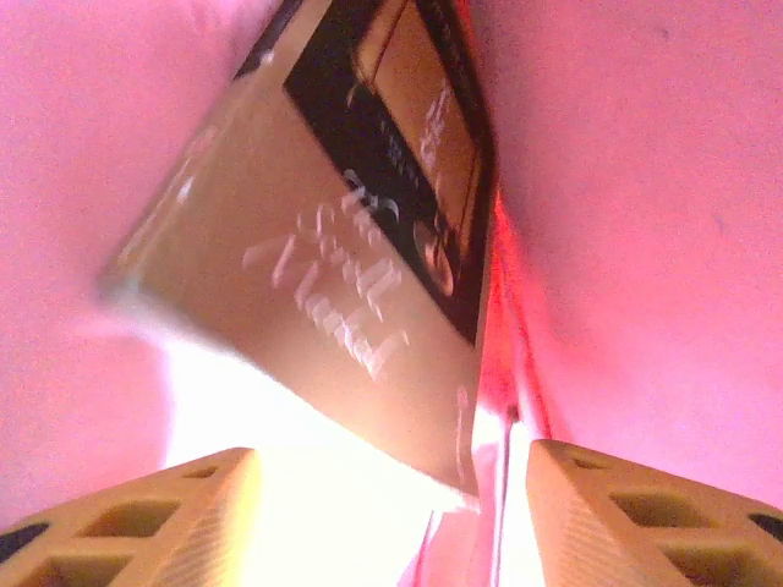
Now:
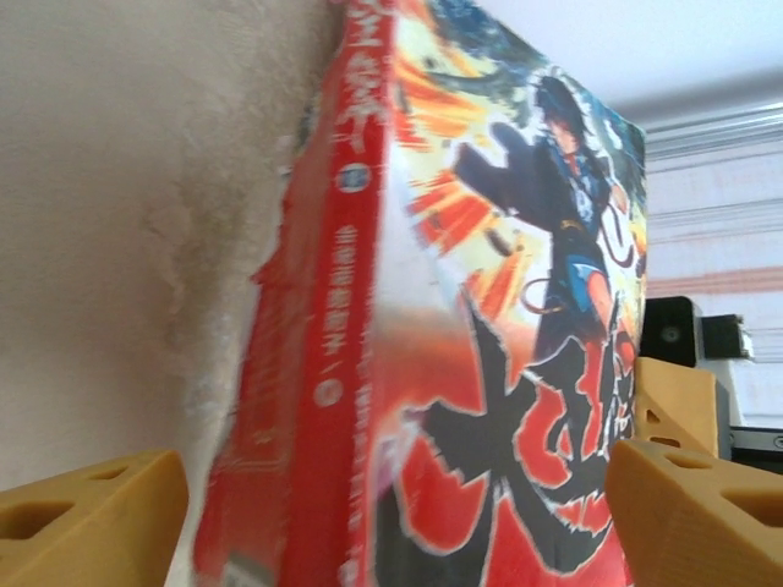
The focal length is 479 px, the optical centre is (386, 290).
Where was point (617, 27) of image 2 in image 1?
out of view
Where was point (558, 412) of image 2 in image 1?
moved
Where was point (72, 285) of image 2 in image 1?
out of view
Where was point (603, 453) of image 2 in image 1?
moved
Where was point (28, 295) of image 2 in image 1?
out of view
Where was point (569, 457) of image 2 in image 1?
moved
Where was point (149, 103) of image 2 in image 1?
out of view
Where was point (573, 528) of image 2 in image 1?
moved
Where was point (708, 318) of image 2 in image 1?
out of view
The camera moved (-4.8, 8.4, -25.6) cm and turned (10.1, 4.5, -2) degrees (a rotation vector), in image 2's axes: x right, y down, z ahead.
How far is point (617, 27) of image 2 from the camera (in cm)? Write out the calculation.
Match in image 1: out of view, so can't triangulate
Depth ≈ 61.1 cm
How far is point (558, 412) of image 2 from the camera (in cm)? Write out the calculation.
Match in image 1: it moved, so can't triangulate
Depth ≈ 13.2 cm
